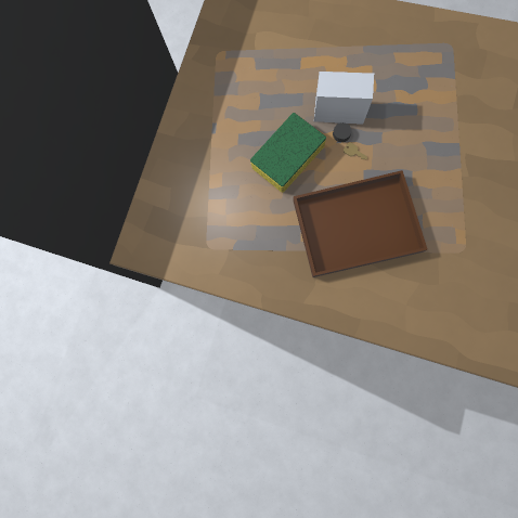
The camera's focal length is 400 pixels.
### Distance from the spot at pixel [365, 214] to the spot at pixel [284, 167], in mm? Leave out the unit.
151

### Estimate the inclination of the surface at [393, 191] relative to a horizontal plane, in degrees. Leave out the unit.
0

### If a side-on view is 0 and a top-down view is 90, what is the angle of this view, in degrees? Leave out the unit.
79

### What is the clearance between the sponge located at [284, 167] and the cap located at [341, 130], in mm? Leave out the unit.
21

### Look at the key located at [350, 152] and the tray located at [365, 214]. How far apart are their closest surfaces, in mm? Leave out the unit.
39

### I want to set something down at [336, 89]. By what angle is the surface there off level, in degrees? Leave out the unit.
0

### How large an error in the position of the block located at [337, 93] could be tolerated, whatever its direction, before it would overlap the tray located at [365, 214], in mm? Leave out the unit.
103

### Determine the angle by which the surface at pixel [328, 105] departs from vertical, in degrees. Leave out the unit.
0

